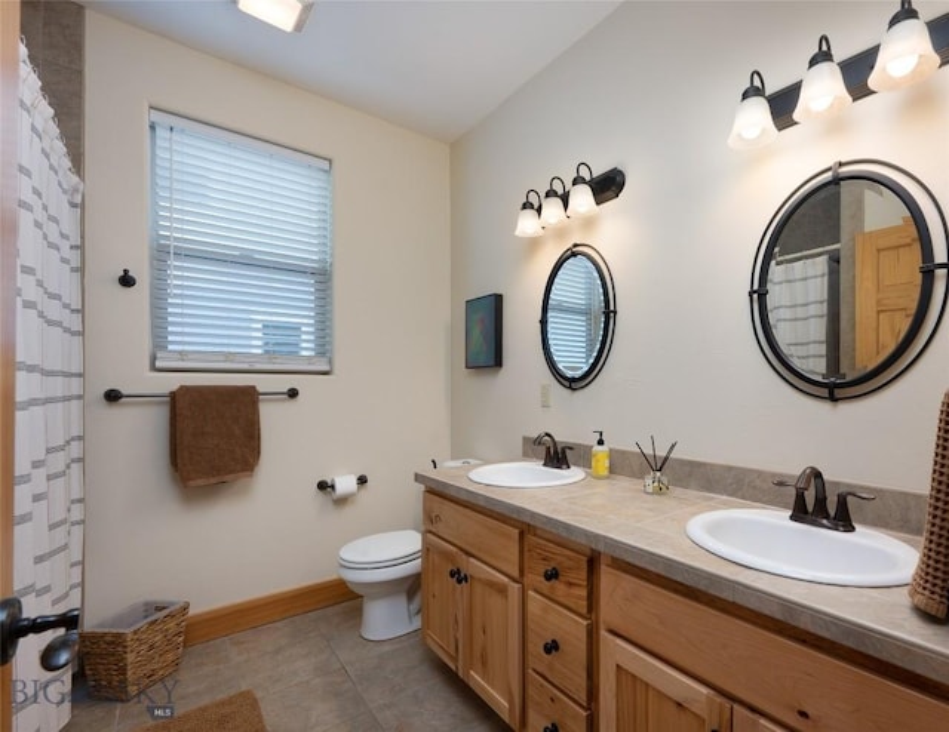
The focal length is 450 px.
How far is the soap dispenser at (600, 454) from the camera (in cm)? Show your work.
Opposite edges: (600, 430), (600, 478)
Physical span ≈ 18.6 cm
Apparent span = 478 − 430 = 48 px
Depth = focal length × physical span / apparent span = 450 × 18.6 / 48 = 174.4 cm
